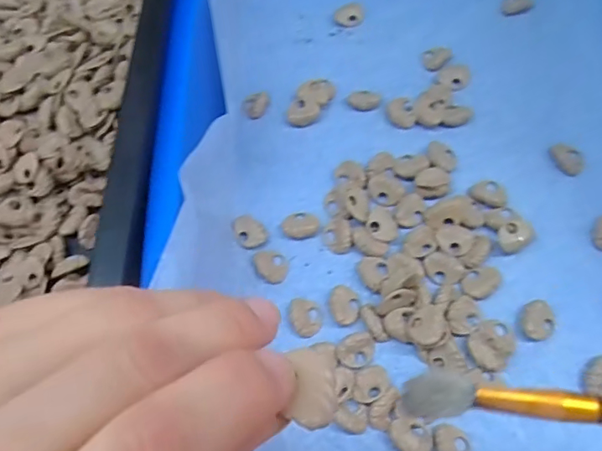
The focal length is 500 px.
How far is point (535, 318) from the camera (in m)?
0.284
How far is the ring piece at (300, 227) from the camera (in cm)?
32.2
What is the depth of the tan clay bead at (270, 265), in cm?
31.3
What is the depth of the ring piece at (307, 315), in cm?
30.0
